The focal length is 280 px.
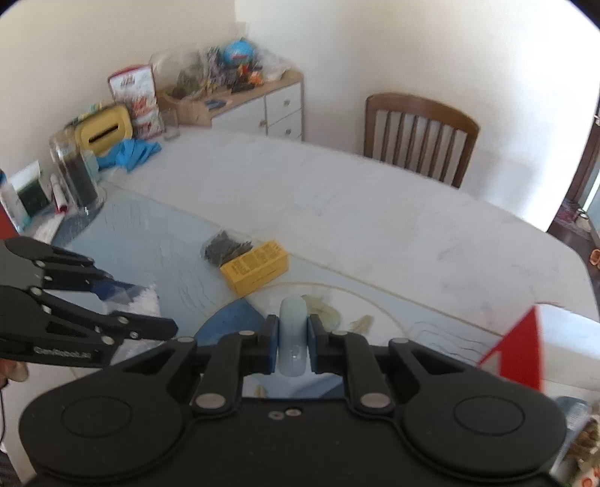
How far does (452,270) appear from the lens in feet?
1.098

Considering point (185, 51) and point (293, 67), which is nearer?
point (185, 51)

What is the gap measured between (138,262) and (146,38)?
3.060ft

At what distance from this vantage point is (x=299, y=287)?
0.328 meters

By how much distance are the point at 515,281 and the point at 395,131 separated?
2.909 feet

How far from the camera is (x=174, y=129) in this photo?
0.677 metres

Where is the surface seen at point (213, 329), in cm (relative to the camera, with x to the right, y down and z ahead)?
(-8.9, 7.9, 28.9)

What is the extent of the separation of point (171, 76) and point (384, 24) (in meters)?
0.831

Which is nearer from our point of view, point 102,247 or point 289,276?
point 289,276

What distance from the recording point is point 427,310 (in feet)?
0.970

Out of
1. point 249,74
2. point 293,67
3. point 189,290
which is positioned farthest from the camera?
point 293,67

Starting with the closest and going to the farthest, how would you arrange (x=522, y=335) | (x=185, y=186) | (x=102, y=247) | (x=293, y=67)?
(x=522, y=335) < (x=102, y=247) < (x=185, y=186) < (x=293, y=67)

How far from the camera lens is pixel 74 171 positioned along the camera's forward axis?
1.298ft

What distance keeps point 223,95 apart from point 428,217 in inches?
33.35

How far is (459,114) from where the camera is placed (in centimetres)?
79.6

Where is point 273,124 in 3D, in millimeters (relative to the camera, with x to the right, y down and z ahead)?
(-89, -526, 1029)

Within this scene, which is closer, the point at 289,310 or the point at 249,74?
the point at 289,310

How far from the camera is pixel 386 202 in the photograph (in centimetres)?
43.7

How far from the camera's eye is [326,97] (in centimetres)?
111.0

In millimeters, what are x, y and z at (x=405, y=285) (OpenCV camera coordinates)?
(135, 35, 323)

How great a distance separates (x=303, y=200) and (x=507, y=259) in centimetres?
34.6

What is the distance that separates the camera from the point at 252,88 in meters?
0.936

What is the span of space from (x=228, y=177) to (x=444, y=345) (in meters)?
0.451
